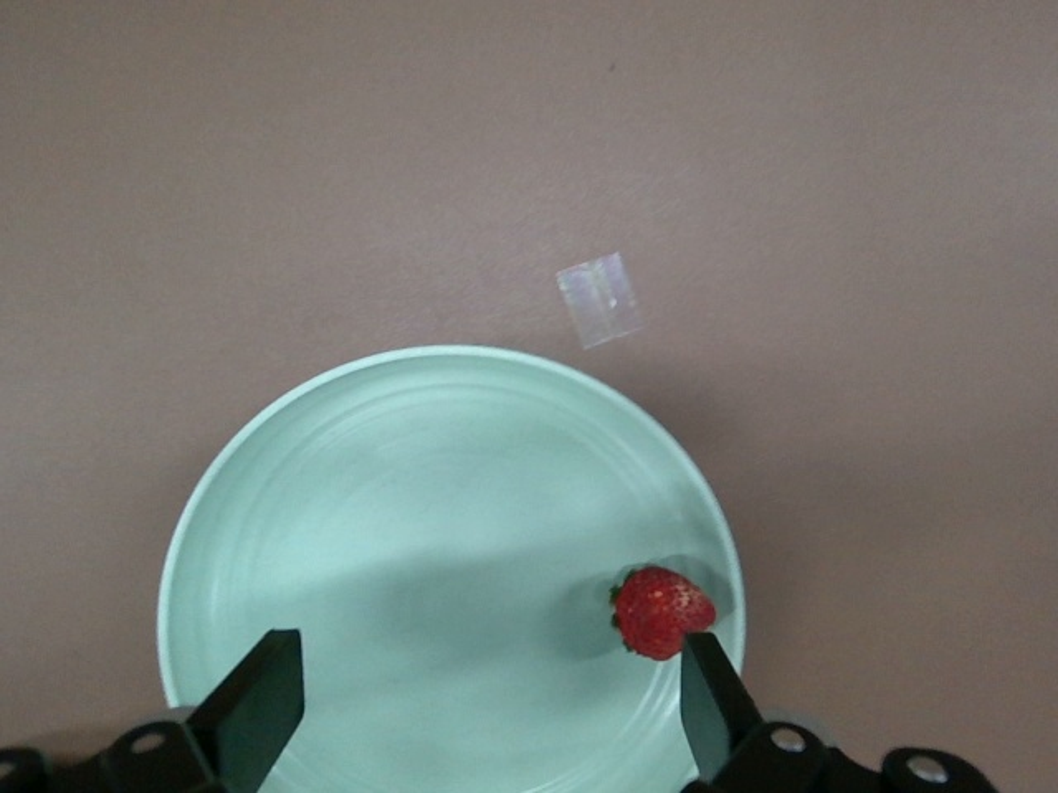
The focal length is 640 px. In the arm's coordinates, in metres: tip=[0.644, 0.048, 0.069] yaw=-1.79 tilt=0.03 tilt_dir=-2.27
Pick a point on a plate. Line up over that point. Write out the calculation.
Plate: at (435, 511)
Spot straight below the gripper: (501, 552)
Gap right in the image ≈ -0.023 m
Gap up in the image ≈ 0.016 m
Image right, in the arm's axes = (cos(yaw), sin(yaw)) = (cos(-1.79), sin(-1.79)) = (-0.217, -0.976)
Image up, in the arm's axes = (-sin(yaw), cos(yaw)) = (0.976, -0.217)
Move = gap right × image right + gap up × image up = -0.023 × (-0.217, -0.976) + 0.016 × (0.976, -0.217) = (0.021, 0.019) m
Goal = tip + move = (0.644, 0.048) + (0.021, 0.019) = (0.665, 0.067) m
Distance to move = √(0.021² + 0.019²) = 0.028 m
Lined up already (within 0.02 m)? 0.028 ≥ 0.02, so no
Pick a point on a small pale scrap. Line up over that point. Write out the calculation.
Small pale scrap: at (597, 289)
Spot straight below the gripper: (501, 552)
Gap right in the image ≈ 0.038 m
Gap up in the image ≈ 0.096 m
Image right, in the arm's axes = (cos(yaw), sin(yaw)) = (cos(-1.79), sin(-1.79)) = (-0.217, -0.976)
Image up, in the arm's axes = (-sin(yaw), cos(yaw)) = (0.976, -0.217)
Move = gap right × image right + gap up × image up = 0.038 × (-0.217, -0.976) + 0.096 × (0.976, -0.217) = (0.085, -0.058) m
Goal = tip + move = (0.644, 0.048) + (0.085, -0.058) = (0.729, -0.010) m
Distance to move = √(0.085² + (-0.058)²) = 0.103 m
Lined up already (within 0.02 m)? 0.103 ≥ 0.02, so no
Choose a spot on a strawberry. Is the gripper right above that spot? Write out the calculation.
Strawberry: at (658, 607)
Spot straight below the gripper: (501, 552)
Gap right in the image ≈ 0.053 m
Gap up in the image ≈ -0.012 m
Image right, in the arm's axes = (cos(yaw), sin(yaw)) = (cos(-1.79), sin(-1.79)) = (-0.217, -0.976)
Image up, in the arm's axes = (-sin(yaw), cos(yaw)) = (0.976, -0.217)
Move = gap right × image right + gap up × image up = 0.053 × (-0.217, -0.976) + (-0.012) × (0.976, -0.217) = (-0.023, -0.049) m
Goal = tip + move = (0.644, 0.048) + (-0.023, -0.049) = (0.621, -0.001) m
Distance to move = √((-0.023)² + (-0.049)²) = 0.054 m
Lined up (within 0.02 m)? 0.054 ≥ 0.02, so no
